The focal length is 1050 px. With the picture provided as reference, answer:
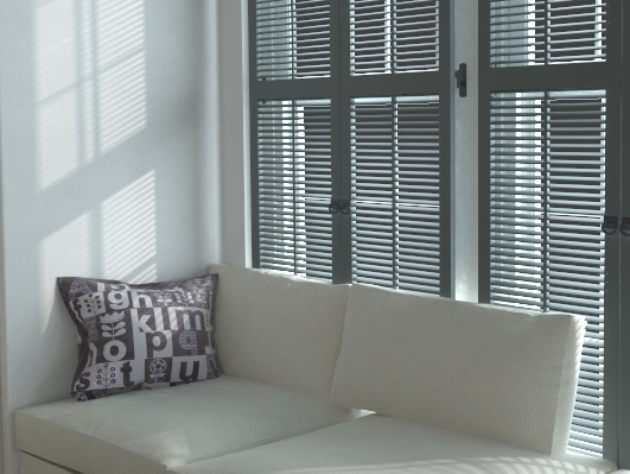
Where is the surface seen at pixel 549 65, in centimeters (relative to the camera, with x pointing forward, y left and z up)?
(256, -58, 42)

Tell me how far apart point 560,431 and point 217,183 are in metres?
1.57

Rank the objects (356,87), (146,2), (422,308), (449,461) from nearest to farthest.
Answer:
(449,461)
(422,308)
(356,87)
(146,2)

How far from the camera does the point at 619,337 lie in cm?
248

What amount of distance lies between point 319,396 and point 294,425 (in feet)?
0.67

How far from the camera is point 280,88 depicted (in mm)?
3322

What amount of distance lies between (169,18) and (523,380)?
1687 millimetres

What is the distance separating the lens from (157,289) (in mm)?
3378

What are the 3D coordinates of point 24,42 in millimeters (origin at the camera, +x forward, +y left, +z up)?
(3096, 843, 567)

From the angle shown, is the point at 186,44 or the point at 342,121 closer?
the point at 342,121

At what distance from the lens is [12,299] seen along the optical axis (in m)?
3.13

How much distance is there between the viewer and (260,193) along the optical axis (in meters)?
3.44

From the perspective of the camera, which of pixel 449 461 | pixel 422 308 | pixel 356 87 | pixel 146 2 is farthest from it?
pixel 146 2

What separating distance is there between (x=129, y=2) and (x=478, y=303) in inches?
57.6

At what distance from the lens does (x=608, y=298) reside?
249 cm

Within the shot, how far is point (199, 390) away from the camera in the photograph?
3.19 metres

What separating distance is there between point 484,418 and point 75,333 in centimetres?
134

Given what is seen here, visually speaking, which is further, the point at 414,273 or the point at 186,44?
the point at 186,44

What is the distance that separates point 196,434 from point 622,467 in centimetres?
107

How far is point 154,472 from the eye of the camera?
262cm

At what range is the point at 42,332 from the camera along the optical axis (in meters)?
3.20

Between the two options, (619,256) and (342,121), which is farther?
(342,121)

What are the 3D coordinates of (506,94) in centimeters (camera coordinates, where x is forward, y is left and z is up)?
(275, -51, 38)
